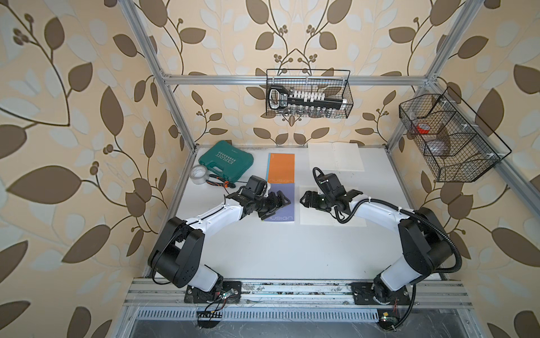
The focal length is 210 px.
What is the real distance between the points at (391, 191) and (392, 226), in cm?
58.9
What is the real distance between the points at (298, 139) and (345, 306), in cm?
83.5
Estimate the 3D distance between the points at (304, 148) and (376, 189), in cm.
45.5
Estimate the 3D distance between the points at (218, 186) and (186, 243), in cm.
61.8
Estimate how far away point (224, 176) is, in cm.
104.5
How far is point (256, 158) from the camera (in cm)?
117.7
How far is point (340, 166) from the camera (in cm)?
113.3
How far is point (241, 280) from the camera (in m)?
0.79
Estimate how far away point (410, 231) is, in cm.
45.5
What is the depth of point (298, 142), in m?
1.26
